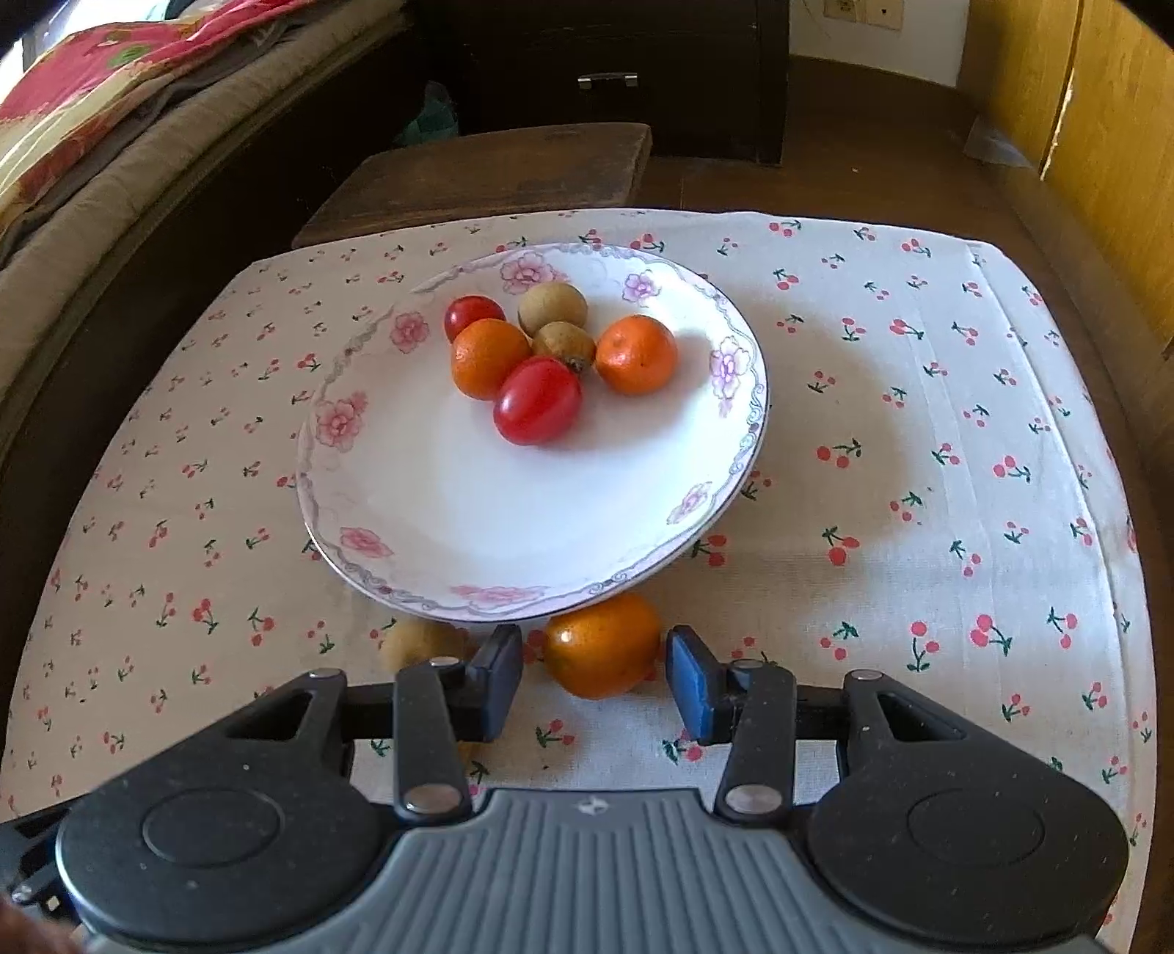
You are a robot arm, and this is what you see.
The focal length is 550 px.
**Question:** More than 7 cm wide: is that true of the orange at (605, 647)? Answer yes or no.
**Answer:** No.

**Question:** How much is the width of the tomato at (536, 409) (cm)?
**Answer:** 3.5

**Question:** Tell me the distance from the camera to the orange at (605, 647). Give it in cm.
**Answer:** 13.1

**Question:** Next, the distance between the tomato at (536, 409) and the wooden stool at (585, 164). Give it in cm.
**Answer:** 26.4

